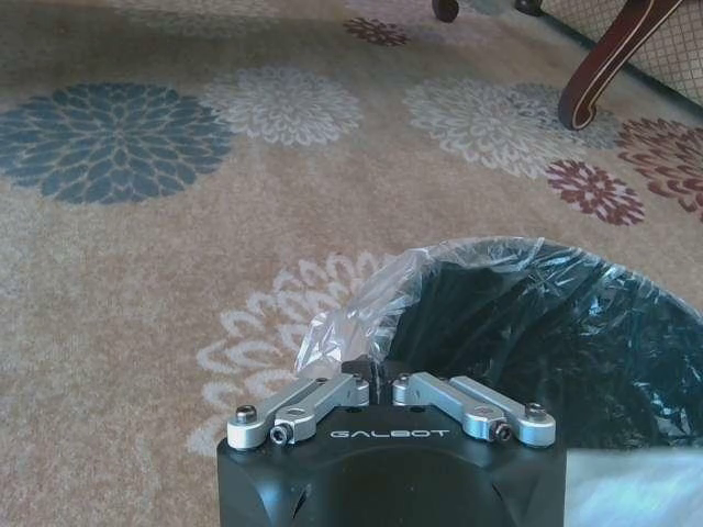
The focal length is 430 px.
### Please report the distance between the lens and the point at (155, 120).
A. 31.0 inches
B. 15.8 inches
A.

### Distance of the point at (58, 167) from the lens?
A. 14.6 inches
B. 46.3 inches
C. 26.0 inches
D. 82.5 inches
C.

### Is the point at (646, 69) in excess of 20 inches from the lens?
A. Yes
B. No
A.

